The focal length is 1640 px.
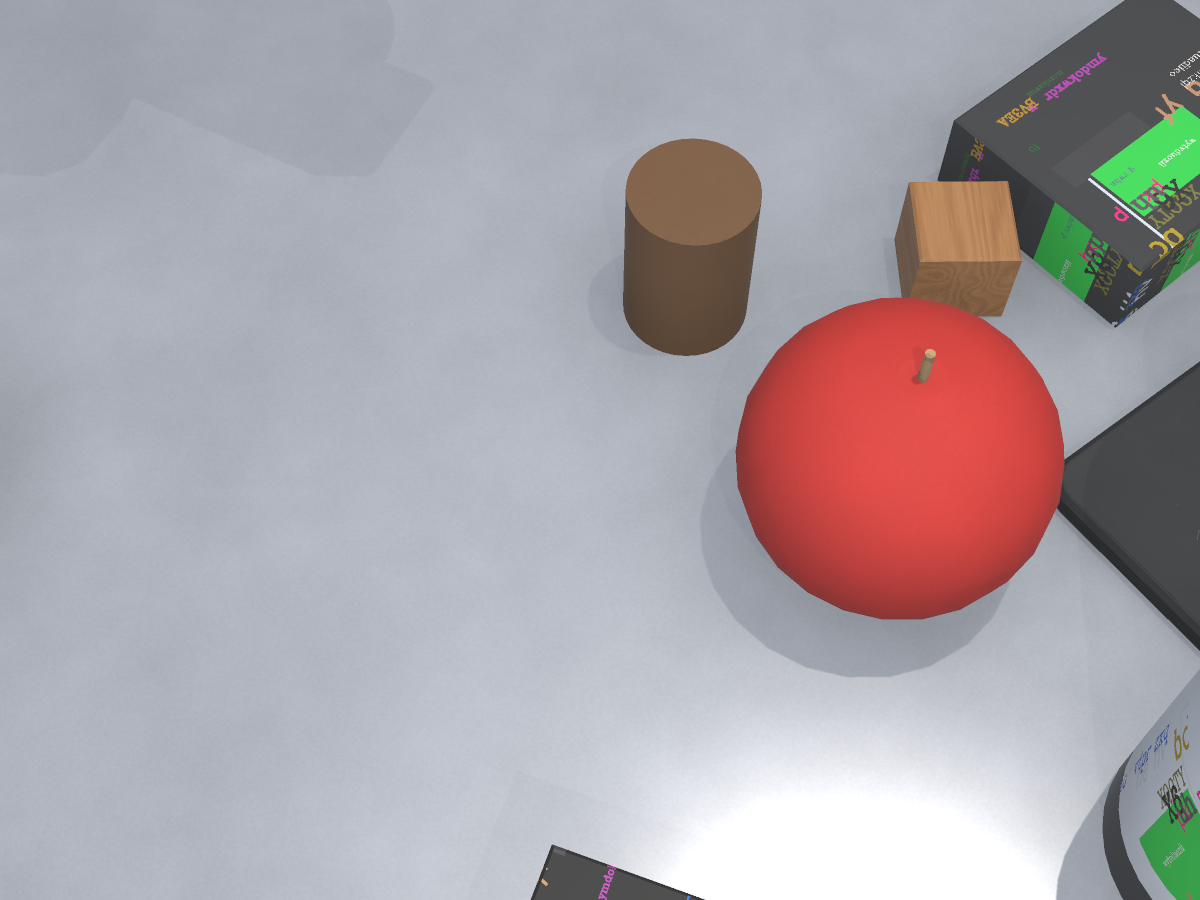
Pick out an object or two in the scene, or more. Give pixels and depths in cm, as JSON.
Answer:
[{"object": "cube", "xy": [958, 245], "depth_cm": 45.6}]

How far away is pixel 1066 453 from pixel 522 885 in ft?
0.626

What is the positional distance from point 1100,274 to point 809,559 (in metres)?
0.142

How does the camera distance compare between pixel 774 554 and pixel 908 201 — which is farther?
pixel 908 201

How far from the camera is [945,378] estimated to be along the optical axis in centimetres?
37.9

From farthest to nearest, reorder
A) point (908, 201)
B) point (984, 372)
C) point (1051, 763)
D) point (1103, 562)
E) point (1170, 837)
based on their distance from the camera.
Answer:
point (908, 201), point (1103, 562), point (1051, 763), point (984, 372), point (1170, 837)

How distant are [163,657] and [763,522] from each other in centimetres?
15.9

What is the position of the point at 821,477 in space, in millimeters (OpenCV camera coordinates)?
(51, 6, 379)

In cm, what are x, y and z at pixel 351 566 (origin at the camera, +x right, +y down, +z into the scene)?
(-6.6, 3.1, 43.7)

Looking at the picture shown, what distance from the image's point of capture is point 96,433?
0.458 m

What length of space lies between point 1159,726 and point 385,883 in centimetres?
18.4

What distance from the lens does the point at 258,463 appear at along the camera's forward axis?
0.453 meters

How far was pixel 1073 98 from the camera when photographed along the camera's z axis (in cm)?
48.3

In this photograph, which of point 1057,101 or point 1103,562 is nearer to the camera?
point 1103,562

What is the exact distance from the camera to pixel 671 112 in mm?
518

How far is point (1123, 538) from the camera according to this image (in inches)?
17.03

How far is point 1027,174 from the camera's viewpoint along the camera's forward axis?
468mm

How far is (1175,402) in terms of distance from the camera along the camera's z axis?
1.489 feet
